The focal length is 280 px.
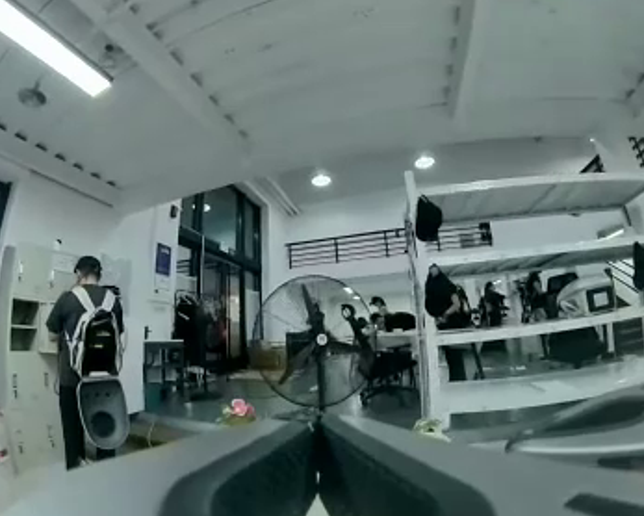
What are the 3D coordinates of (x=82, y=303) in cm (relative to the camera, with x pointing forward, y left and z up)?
(149.5, 158.4, -27.4)

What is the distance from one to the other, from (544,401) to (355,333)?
1.149 m

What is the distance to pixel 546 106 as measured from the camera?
2.017 metres

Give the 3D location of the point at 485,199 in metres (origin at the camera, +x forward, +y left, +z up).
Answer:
(1.677, -1.057, 0.392)

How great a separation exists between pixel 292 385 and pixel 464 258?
1.182 meters

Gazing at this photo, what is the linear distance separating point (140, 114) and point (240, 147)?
92.6 centimetres

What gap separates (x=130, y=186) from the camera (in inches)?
119.02

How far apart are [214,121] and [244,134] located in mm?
432

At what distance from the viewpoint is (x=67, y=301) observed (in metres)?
1.463

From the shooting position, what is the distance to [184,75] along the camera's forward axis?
169.3 cm

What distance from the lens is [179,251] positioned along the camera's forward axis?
14.939 ft

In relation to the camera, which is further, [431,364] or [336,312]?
[336,312]

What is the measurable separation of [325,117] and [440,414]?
94.02 inches

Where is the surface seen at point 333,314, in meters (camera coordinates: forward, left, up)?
(1.677, -0.069, -0.344)

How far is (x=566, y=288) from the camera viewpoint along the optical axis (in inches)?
58.84

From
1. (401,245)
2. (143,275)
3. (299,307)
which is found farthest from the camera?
(401,245)

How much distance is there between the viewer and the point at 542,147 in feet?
17.234

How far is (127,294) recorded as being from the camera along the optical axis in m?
2.806

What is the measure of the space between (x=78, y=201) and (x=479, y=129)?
410.3 cm

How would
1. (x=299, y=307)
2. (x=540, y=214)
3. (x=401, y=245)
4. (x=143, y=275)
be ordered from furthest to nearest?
1. (x=401, y=245)
2. (x=143, y=275)
3. (x=540, y=214)
4. (x=299, y=307)

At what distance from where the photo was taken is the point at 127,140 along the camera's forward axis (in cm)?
224.6

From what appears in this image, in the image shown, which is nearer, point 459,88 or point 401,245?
point 459,88

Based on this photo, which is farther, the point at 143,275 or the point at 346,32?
the point at 143,275
